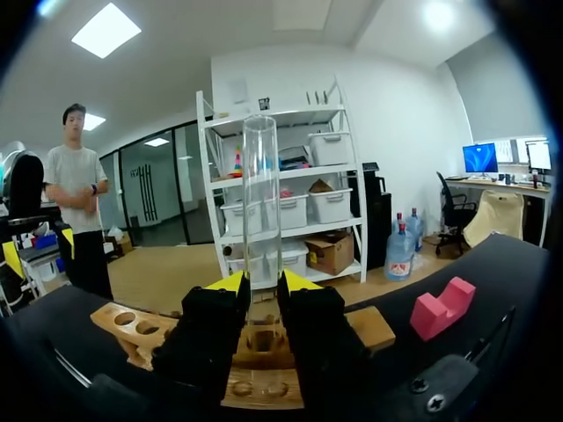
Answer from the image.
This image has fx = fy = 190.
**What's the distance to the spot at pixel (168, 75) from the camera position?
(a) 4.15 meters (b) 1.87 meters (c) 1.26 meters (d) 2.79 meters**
b

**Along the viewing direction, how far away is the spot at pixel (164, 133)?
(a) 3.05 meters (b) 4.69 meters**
a

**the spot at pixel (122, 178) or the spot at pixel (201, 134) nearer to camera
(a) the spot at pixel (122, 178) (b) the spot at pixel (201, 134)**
b

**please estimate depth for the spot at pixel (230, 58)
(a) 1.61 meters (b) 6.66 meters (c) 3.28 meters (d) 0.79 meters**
a

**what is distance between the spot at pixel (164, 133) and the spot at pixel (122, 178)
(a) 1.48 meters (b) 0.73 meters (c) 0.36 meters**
a

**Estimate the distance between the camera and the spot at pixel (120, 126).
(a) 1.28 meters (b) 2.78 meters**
b

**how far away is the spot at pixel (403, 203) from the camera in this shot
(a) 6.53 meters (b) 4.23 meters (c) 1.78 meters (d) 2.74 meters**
c

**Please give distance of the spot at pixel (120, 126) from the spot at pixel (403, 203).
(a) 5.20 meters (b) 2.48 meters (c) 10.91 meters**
a

